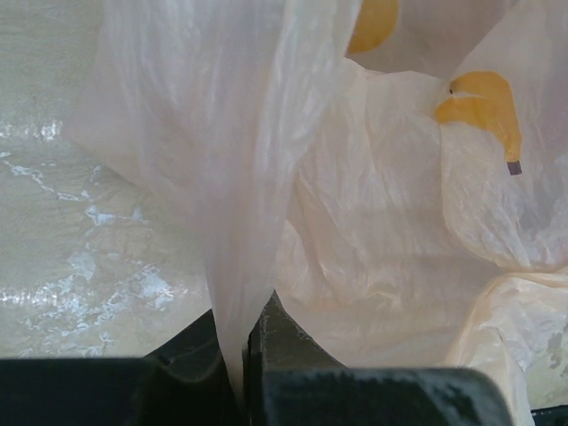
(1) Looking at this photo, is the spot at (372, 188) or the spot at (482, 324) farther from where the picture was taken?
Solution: spot at (372, 188)
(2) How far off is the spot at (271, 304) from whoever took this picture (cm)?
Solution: 11.0
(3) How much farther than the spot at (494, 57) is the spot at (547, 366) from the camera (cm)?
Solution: 31.5
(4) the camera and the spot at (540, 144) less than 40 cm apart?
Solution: Yep
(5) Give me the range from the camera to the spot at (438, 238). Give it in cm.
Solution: 18.0
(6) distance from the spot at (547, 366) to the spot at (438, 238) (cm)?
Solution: 42.3
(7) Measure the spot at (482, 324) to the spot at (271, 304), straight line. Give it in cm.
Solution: 9.4
